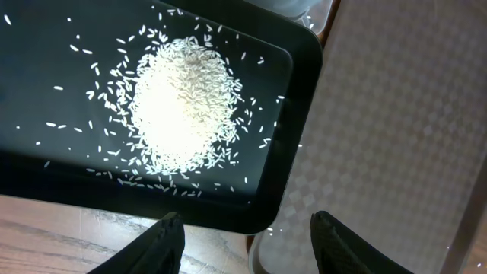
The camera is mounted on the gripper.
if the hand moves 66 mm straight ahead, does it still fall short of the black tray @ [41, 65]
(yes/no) Yes
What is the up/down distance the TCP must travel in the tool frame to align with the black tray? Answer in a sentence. The up/down offset of the black tray from the tool axis, in the end effector's frame, is 38 mm up.
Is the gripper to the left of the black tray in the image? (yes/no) No
